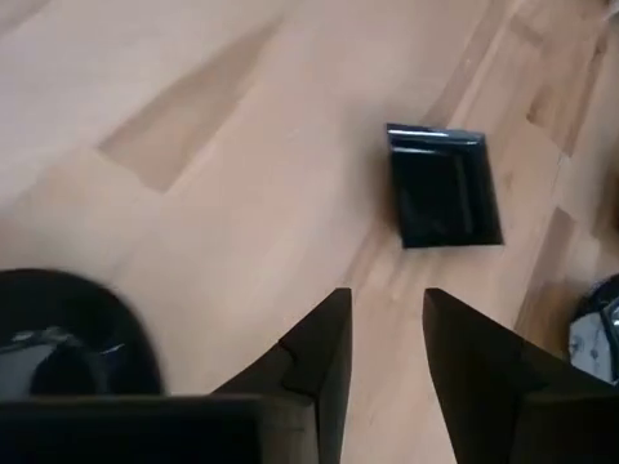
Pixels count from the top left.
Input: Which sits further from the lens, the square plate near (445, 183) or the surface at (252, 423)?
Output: square plate near (445, 183)
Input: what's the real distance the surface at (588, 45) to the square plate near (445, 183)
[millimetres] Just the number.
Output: 199
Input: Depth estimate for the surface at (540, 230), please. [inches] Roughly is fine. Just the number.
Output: 9
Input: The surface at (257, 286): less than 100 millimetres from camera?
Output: No
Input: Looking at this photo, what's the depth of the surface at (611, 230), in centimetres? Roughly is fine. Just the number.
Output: 26
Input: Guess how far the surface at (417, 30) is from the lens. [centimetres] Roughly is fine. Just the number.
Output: 24
